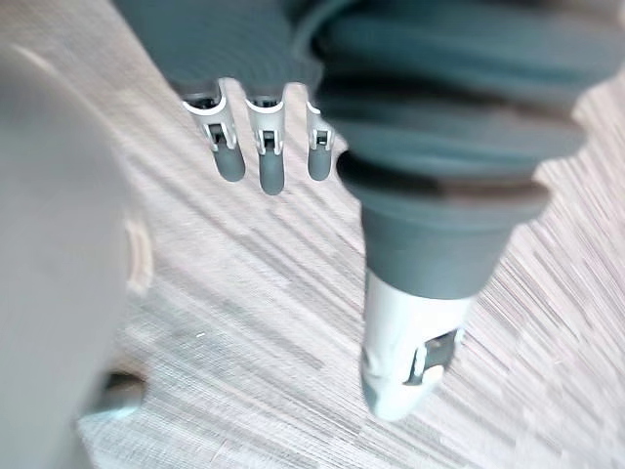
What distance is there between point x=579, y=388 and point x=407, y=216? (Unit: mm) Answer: 1550 millimeters
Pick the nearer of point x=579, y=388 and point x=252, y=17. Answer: point x=252, y=17
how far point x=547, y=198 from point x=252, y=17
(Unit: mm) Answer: 82 millimeters
